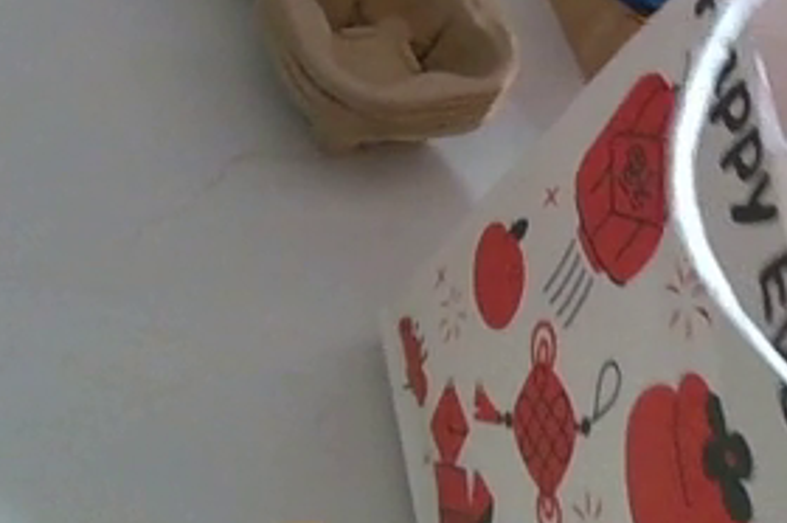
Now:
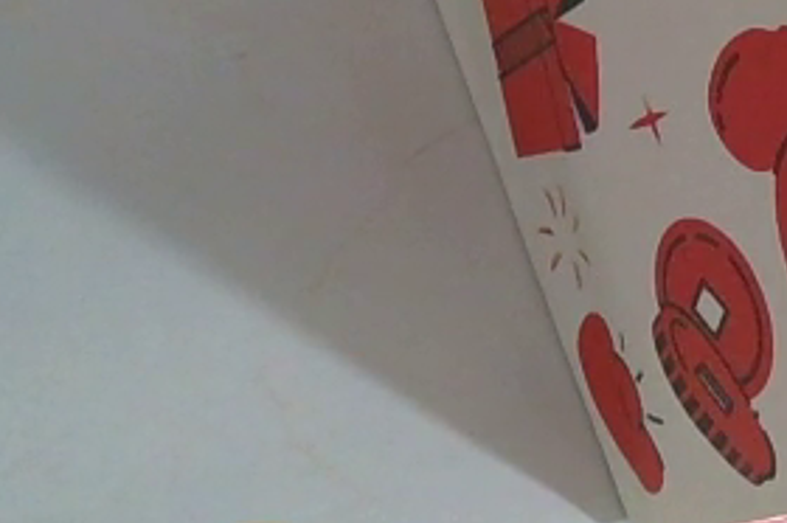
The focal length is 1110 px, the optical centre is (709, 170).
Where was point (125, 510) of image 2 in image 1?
out of view
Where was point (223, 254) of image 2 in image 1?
out of view
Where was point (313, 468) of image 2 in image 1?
out of view
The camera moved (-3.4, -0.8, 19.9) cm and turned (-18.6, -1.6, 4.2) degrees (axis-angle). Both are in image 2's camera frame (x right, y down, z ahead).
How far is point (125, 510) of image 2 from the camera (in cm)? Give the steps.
Same point in image 1: out of view, so can't triangulate
Depth ≈ 21.1 cm
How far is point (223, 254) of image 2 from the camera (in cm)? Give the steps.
Same point in image 1: out of view, so can't triangulate
Depth ≈ 23.6 cm
